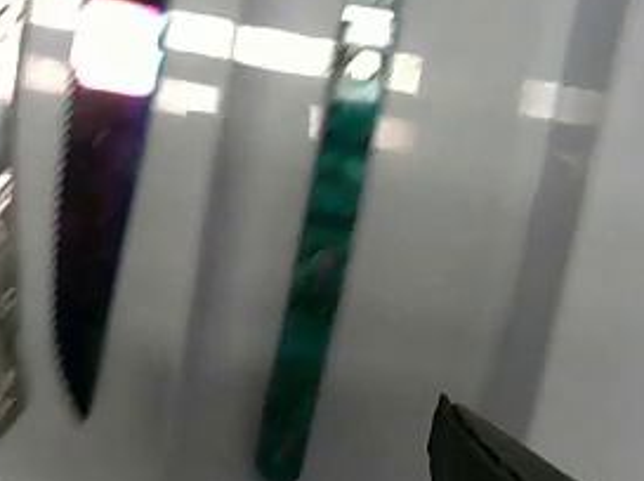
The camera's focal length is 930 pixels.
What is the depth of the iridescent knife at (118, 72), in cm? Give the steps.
Physical span ≈ 2.1 cm
Endpoints: (71, 63), (159, 80)
Span in the image = √((159 − 71)² + (80 − 63)²) = 90 px
Distance from the camera = focal length × physical span ÷ span in the image = 930 × 2.1 ÷ 90 = 21.7 cm
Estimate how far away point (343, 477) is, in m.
0.24
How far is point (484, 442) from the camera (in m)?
0.12
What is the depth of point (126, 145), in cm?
22.5
